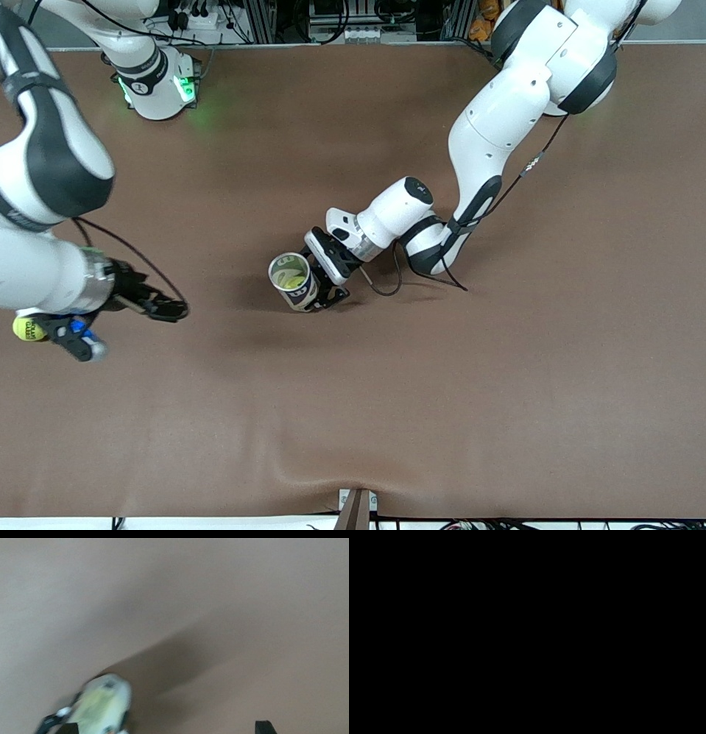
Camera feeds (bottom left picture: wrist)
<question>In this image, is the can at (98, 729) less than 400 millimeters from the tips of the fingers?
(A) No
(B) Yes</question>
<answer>(B) Yes</answer>
